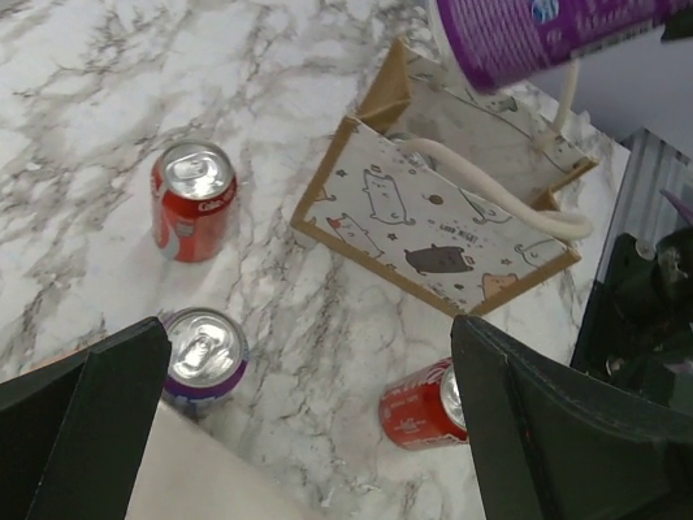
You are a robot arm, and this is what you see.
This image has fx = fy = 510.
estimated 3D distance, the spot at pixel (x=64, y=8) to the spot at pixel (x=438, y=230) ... 45.9 cm
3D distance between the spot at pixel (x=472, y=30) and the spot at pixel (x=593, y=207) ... 53.2 cm
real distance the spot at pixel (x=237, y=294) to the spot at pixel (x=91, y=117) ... 22.9 cm
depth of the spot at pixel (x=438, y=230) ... 45.2 cm
